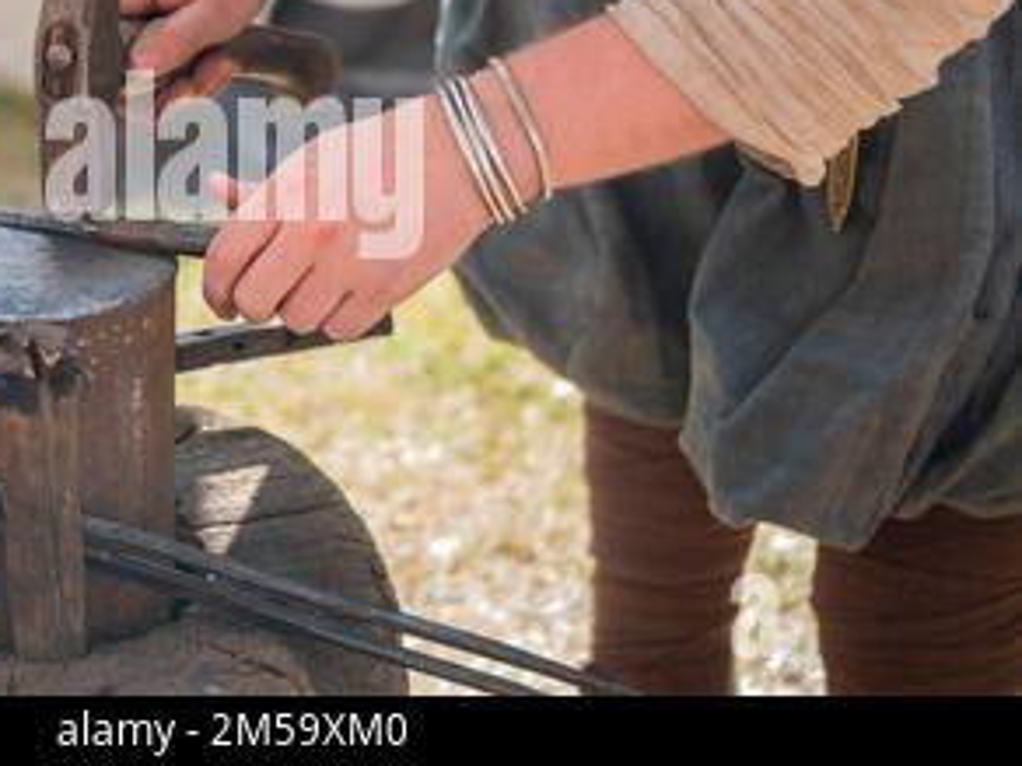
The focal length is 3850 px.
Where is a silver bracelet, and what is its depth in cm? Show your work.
Location: (526, 124)
Endpoints: (498, 57), (554, 194)
Span in pixels = √((554 − 498)² + (194 − 57)²) = 148 px
Real span ≈ 6.4 cm
Depth = focal length × real span ÷ span in pixels = 3850 × 6.4 ÷ 148 = 166.5 cm
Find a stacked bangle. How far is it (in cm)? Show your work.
Location: (488, 148)
Endpoints: (467, 78), (523, 215)
Span in pixels = √((523 − 467)² + (215 − 78)²) = 148 px
Real span ≈ 6.4 cm
Depth = focal length × real span ÷ span in pixels = 3850 × 6.4 ÷ 148 = 166.5 cm
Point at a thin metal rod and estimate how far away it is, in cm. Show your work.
Location: (351, 610)
Endpoints: (85, 526), (624, 694)
Span in pixels = √((624 − 85)² + (694 − 526)²) = 565 px
Real span ≈ 25.0 cm
Depth = focal length × real span ÷ span in pixels = 3850 × 25.0 ÷ 565 = 170.4 cm
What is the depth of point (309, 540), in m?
1.863
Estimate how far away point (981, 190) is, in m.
1.865
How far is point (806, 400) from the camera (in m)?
1.908
